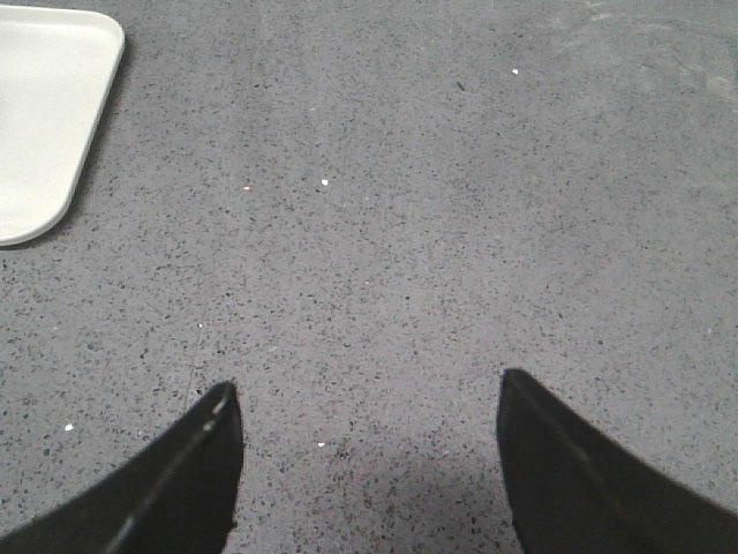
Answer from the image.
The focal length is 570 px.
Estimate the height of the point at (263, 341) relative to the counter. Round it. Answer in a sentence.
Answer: Its height is 0 cm.
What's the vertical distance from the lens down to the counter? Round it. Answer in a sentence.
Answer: The camera is at 30 cm.
